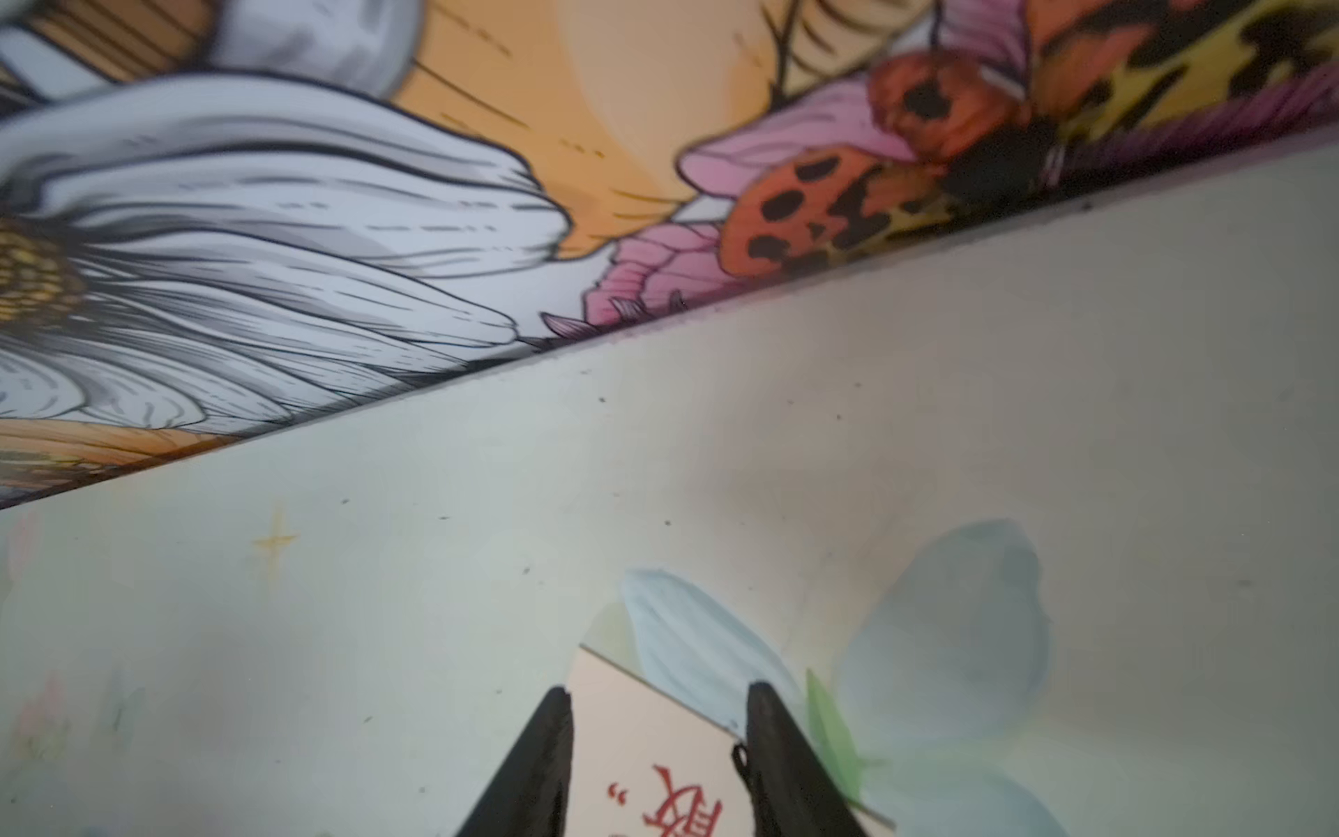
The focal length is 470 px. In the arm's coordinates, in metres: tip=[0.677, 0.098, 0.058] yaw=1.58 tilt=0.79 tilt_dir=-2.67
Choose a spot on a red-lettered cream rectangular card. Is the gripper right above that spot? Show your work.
Red-lettered cream rectangular card: pixel (657, 782)
Where the gripper would land: (724, 660)
Gap right in the picture ≈ -0.020 m
Gap up in the picture ≈ -0.032 m
Picture right, in the arm's axes = (cos(yaw), sin(yaw)) = (cos(1.58), sin(1.58)) = (-0.009, 1.000)
Picture up, in the arm's axes = (-sin(yaw), cos(yaw)) = (-1.000, -0.009)
Move = gap right * picture right + gap up * picture up = -0.020 * (-0.009, 1.000) + (-0.032) * (-1.000, -0.009) = (0.032, -0.020) m
Goal = tip + move = (0.677, 0.098) + (0.032, -0.020) = (0.709, 0.078) m
Length of the move = sqrt(0.032^2 + (-0.020)^2) = 0.038 m
Lined up (within 0.02 m)? 0.038 >= 0.02, so no
